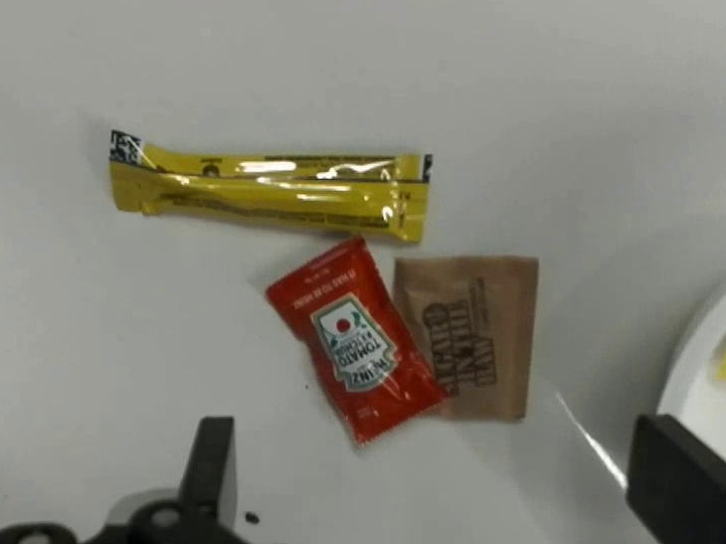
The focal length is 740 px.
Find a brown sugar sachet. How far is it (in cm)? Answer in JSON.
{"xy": [466, 295], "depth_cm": 26.2}
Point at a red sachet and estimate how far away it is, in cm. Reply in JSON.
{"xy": [331, 300], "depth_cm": 25.8}
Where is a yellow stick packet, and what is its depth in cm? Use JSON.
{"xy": [358, 194], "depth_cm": 24.6}
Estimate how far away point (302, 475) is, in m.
0.293
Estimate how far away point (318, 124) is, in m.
0.246
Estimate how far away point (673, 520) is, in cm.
14.1
